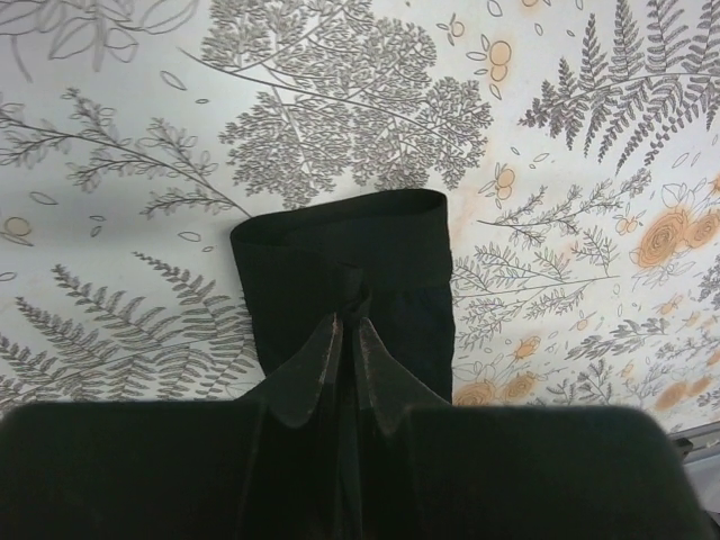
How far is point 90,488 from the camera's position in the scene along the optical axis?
3.0 cm

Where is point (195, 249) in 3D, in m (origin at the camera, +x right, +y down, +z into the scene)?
(-0.065, -0.010, 0.184)

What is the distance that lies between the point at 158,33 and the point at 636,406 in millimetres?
474

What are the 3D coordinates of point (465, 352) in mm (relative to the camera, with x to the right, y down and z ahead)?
(73, 50, 281)

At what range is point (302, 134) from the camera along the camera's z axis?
0.18 m

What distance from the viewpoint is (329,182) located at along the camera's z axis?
191 millimetres

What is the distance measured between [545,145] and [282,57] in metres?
0.14

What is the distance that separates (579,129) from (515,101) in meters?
0.05

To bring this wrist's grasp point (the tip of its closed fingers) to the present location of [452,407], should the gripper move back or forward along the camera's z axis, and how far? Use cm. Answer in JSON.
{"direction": "back", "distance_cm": 11.6}

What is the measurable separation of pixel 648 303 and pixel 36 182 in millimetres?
383

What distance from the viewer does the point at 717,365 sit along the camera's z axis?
0.43m

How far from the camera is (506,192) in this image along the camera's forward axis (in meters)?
0.23

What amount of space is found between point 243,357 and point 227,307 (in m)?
0.03

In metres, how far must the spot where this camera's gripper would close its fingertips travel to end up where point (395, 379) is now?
0.06

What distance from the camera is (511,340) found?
0.957 feet

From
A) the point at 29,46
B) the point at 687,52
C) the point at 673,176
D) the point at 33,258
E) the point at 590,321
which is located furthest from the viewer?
the point at 590,321

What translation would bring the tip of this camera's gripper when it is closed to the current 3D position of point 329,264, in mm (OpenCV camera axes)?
(-7, -22, 22)

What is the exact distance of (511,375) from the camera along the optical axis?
31.2cm

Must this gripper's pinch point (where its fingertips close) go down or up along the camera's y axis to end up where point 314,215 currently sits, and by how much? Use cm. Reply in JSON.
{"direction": "up", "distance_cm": 4.4}

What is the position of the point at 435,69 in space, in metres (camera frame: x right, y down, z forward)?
(0.035, -0.085, 0.183)

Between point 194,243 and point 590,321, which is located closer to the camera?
point 194,243

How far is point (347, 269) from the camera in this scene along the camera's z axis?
171 millimetres

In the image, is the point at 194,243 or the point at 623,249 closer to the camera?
the point at 194,243

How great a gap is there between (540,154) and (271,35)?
0.14m

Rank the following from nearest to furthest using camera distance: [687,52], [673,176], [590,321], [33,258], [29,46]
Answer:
1. [29,46]
2. [33,258]
3. [687,52]
4. [673,176]
5. [590,321]

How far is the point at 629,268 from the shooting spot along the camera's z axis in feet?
0.98
